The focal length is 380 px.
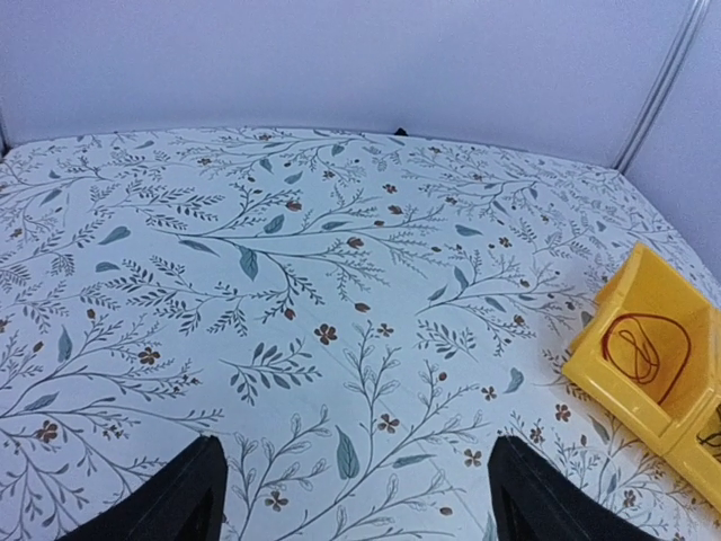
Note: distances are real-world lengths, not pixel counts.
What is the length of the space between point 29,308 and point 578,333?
48.4 centimetres

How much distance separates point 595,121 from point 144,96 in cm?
79.5

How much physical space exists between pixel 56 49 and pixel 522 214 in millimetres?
641

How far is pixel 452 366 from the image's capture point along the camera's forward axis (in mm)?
275

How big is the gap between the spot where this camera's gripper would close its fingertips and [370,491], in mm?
135

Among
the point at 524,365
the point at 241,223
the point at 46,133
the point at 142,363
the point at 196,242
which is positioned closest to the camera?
the point at 142,363

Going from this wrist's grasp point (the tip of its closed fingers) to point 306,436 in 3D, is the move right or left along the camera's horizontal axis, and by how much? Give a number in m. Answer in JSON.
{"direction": "left", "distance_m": 0.031}

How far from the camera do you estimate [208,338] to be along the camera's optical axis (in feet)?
0.829

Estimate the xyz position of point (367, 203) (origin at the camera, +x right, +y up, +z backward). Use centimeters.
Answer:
(1.1, 6.4, -39.8)

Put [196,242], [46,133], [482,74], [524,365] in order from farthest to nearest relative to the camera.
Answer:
[482,74] → [46,133] → [196,242] → [524,365]

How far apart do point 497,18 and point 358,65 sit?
223 millimetres

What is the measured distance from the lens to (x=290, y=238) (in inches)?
13.35

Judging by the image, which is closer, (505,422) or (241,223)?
(505,422)

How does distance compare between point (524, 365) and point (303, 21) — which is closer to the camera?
point (524, 365)

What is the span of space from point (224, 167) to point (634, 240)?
1.931 ft

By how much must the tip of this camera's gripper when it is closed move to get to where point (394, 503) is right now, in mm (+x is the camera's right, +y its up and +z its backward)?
(22, -89, -104)

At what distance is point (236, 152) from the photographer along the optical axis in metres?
0.425

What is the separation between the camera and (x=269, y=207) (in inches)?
14.31

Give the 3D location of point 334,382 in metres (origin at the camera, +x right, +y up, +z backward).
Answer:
(-0.015, -0.079, -0.249)

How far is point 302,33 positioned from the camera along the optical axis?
1.407ft

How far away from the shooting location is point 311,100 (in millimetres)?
504

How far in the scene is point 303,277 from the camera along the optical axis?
310 millimetres

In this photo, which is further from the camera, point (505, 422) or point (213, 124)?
point (213, 124)

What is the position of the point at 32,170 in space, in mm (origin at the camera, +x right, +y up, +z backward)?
(-390, 113, -337)

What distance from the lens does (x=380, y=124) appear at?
55.8 centimetres

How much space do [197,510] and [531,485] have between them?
0.261ft

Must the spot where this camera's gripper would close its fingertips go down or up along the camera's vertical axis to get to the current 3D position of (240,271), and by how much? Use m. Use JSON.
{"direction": "up", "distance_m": 0.047}
